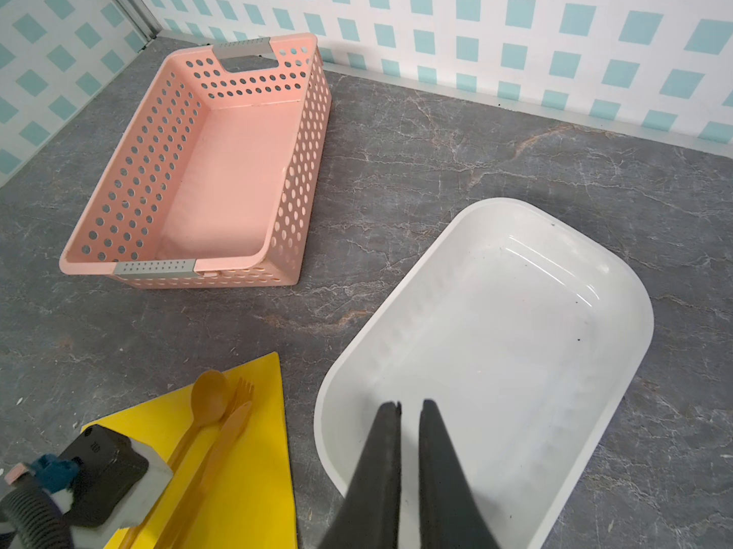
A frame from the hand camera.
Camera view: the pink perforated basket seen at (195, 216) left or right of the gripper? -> I'm going with left.
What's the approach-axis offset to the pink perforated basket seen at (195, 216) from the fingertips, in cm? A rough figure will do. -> Close to 33cm.
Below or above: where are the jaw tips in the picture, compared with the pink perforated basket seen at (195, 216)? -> The jaw tips appear below the pink perforated basket seen at (195, 216) in the picture.
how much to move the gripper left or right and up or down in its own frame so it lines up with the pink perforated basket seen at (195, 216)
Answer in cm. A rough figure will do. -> Move 26cm left and 9cm down.
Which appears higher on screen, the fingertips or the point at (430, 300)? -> The point at (430, 300) is higher in the 2D image.
